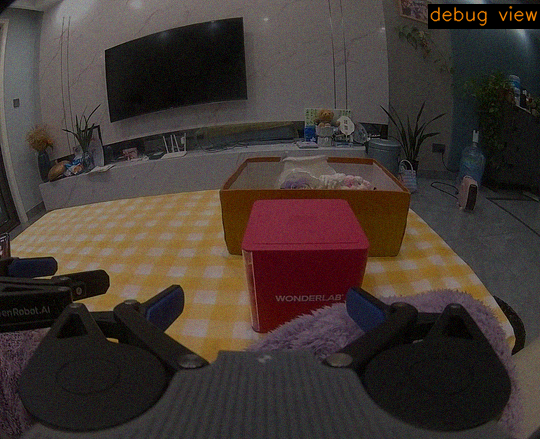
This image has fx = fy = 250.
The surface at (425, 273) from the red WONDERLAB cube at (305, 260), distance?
about 0.24 m

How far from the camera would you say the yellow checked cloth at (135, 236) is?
about 0.49 m

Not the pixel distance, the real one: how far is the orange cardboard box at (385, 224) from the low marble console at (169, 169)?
about 1.75 m

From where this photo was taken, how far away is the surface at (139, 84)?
about 1.58 m

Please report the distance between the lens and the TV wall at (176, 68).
about 1.54 m

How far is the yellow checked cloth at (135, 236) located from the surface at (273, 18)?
about 1.91 m

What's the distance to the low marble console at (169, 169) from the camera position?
about 1.78 m

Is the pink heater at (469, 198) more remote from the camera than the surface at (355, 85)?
no

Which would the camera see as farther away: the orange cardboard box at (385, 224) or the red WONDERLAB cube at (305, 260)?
the orange cardboard box

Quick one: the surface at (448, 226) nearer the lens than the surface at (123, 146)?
yes

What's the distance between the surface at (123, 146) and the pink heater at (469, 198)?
about 2.81 m

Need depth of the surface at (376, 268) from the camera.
about 0.36 m

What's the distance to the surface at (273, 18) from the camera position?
about 1.44 m

